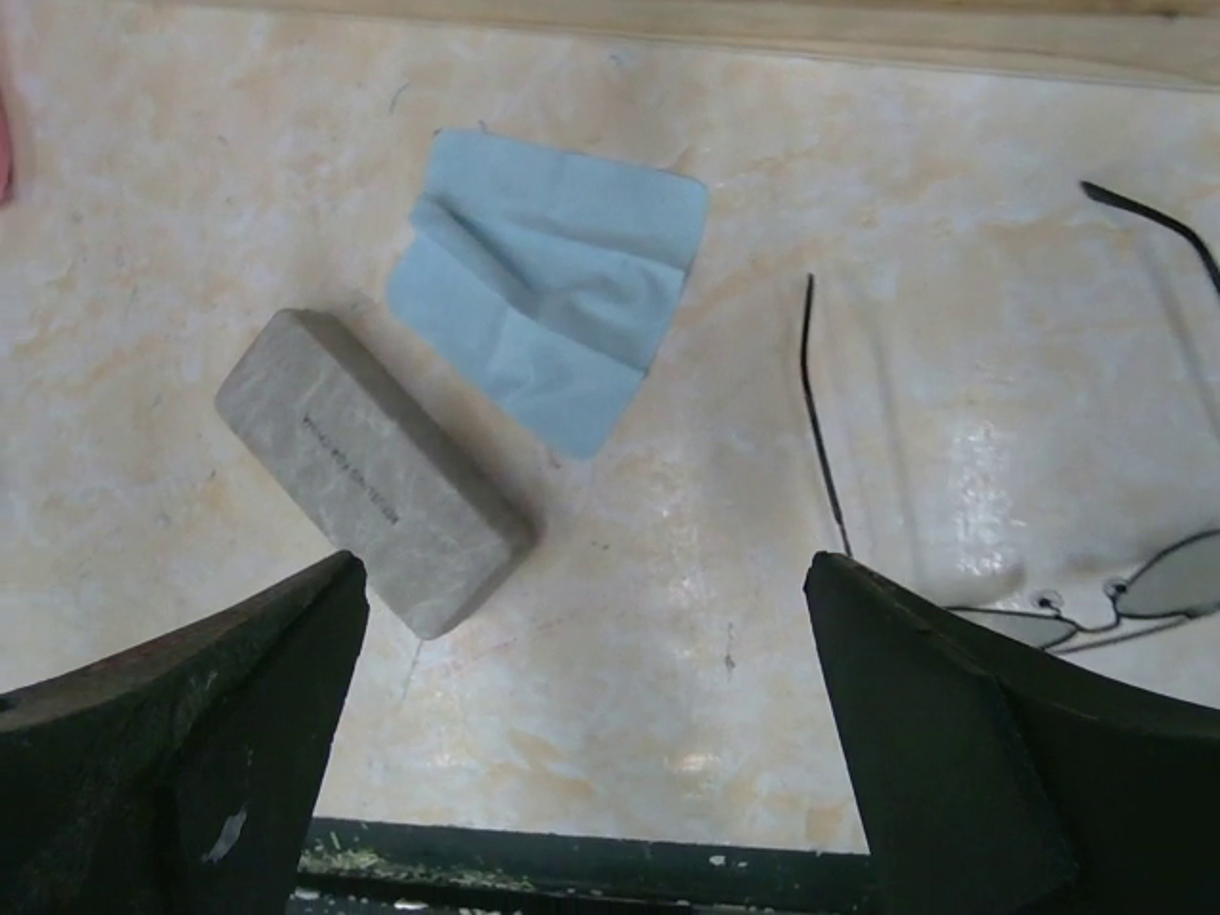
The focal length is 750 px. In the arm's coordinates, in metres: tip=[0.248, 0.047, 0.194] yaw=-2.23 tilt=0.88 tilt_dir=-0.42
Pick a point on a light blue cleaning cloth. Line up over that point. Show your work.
Light blue cleaning cloth: at (544, 267)
Going straight down, the gripper lands at: (714, 500)
Offset right in the image ≈ -0.078 m
Offset up in the image ≈ 0.104 m
Image right, in the arm's axes = (cos(yaw), sin(yaw)) = (cos(-2.23), sin(-2.23)) = (-0.612, -0.790)
Image up, in the arm's axes = (-sin(yaw), cos(yaw)) = (0.790, -0.612)
Move = offset right * image right + offset up * image up = -0.078 * (-0.612, -0.790) + 0.104 * (0.790, -0.612) = (0.130, -0.002) m
Goal = tip + move = (0.248, 0.047) + (0.130, -0.002) = (0.378, 0.045) m
Length of the move = sqrt(0.130^2 + (-0.002)^2) = 0.130 m
Already lined up (within 0.02 m)? 0.130 >= 0.02, so no
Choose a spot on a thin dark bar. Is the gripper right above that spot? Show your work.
Thin dark bar: at (828, 477)
Going straight down, the gripper lands at: (714, 500)
Offset right in the image ≈ 0.048 m
Offset up in the image ≈ 0.010 m
Image right, in the arm's axes = (cos(yaw), sin(yaw)) = (cos(-2.23), sin(-2.23)) = (-0.612, -0.790)
Image up, in the arm's axes = (-sin(yaw), cos(yaw)) = (0.790, -0.612)
Move = offset right * image right + offset up * image up = 0.048 * (-0.612, -0.790) + 0.010 * (0.790, -0.612) = (-0.021, -0.044) m
Goal = tip + move = (0.248, 0.047) + (-0.021, -0.044) = (0.227, 0.003) m
Length of the move = sqrt((-0.021)^2 + (-0.044)^2) = 0.049 m
Lined up (within 0.02 m)? 0.049 >= 0.02, so no
